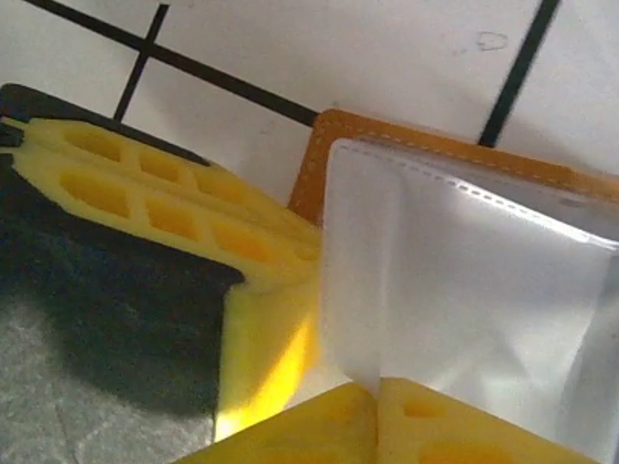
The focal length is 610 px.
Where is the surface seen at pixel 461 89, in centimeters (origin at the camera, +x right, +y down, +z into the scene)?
(3.2, -3.0, 12.5)

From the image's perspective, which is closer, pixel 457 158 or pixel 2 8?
pixel 457 158

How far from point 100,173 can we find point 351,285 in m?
0.05

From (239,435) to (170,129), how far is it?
105 millimetres

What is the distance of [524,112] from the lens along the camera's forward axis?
0.12 m

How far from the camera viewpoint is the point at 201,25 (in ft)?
0.53

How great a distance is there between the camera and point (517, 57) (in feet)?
0.39

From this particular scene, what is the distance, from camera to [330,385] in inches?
4.95

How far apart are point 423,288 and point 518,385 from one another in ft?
0.09

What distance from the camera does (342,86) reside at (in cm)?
13.9

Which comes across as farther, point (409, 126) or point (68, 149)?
point (409, 126)

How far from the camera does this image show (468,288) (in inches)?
4.71

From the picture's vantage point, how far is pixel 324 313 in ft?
0.40

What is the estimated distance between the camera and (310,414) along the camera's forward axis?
0.265ft

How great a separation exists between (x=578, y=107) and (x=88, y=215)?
9.0 centimetres

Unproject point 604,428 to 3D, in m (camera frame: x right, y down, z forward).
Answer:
(0.051, 0.034, 0.102)

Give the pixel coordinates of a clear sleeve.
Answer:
[484,279]
